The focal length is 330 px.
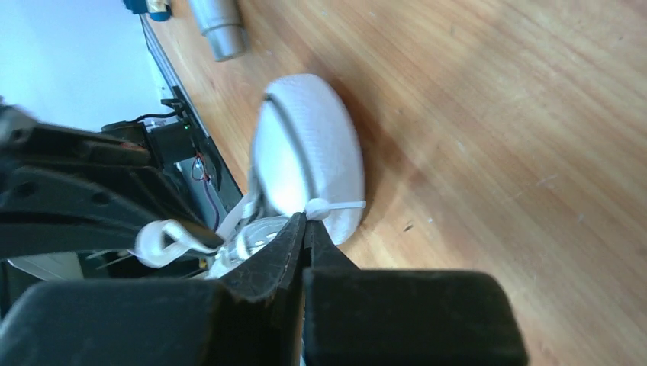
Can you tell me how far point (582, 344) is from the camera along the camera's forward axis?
10.6cm

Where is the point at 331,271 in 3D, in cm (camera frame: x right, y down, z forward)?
(0.1, 0.9, 3.5)

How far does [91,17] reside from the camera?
60.3 centimetres

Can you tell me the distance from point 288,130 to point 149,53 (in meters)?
0.714

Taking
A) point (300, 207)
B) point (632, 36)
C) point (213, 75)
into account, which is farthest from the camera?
point (213, 75)

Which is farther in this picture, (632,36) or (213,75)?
(213,75)

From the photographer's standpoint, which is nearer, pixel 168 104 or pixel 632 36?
pixel 632 36

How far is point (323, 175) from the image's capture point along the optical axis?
0.151 meters

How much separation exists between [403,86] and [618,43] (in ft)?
0.224

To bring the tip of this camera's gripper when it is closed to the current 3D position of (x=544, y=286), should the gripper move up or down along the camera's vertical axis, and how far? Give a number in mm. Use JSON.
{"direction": "down", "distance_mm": 18}

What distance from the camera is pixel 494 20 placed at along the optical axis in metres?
0.095

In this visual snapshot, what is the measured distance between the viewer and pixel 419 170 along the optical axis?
5.58 inches

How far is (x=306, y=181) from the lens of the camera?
15.1 cm

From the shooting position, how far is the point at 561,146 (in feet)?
0.298

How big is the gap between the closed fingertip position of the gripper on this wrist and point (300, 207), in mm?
11

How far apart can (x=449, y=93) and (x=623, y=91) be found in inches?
1.90

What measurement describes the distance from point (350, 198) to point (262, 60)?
0.137 metres

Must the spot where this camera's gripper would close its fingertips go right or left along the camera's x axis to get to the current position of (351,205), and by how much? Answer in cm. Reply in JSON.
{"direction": "right", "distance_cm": 2.1}

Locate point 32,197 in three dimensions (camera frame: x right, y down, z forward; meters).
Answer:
(-0.137, 0.008, 0.154)

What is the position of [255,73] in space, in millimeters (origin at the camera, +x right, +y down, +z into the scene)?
(-51, -85, 258)

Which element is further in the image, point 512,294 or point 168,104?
point 168,104

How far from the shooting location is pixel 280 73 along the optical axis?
0.222 meters

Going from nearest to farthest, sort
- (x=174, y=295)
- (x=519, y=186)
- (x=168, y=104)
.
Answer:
(x=174, y=295) < (x=519, y=186) < (x=168, y=104)

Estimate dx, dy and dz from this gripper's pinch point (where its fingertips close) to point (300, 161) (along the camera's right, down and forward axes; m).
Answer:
(-0.003, -0.027, 0.001)

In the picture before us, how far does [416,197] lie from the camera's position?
0.490 ft

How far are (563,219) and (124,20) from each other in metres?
0.780
